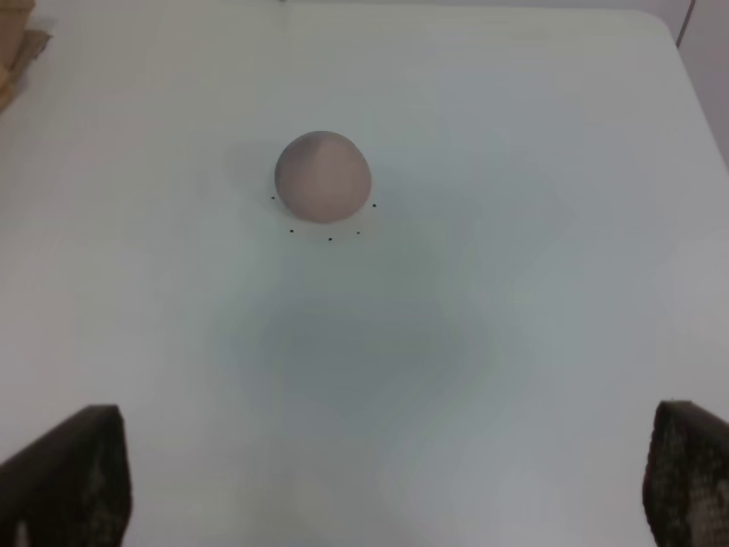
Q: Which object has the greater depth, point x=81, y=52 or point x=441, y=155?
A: Point x=81, y=52.
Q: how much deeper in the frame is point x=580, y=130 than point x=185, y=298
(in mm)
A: 110 millimeters.
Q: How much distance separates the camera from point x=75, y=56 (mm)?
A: 637 millimeters.
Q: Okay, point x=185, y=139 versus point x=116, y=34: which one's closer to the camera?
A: Point x=185, y=139.
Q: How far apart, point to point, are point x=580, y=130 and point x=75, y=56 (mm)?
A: 455 millimeters.
